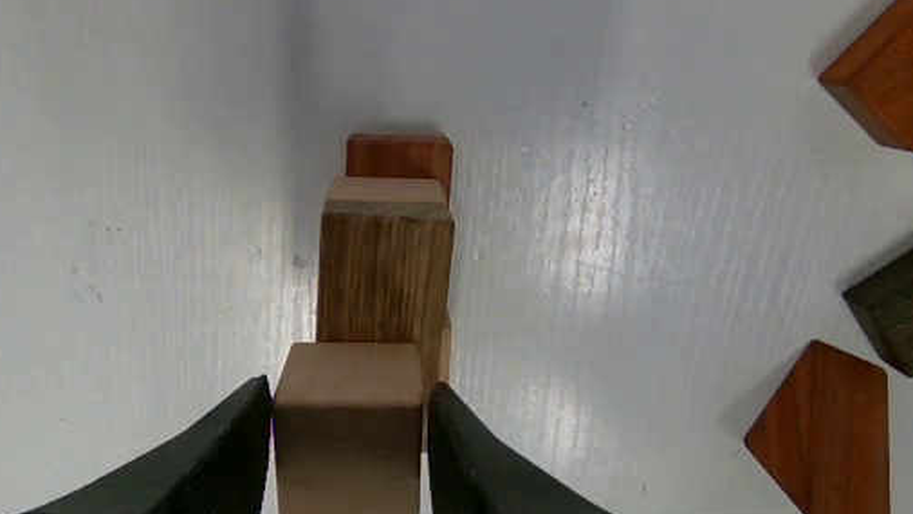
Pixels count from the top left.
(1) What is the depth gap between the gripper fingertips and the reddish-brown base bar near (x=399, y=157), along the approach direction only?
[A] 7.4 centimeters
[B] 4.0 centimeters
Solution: [A]
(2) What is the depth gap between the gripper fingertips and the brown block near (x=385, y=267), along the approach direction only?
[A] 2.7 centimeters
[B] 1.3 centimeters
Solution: [A]
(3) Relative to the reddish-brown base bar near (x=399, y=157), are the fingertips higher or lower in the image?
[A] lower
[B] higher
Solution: [A]
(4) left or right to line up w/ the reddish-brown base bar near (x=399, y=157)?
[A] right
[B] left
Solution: [A]
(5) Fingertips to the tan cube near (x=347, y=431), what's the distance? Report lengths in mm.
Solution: 12 millimeters
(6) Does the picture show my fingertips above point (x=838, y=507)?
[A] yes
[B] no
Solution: [A]
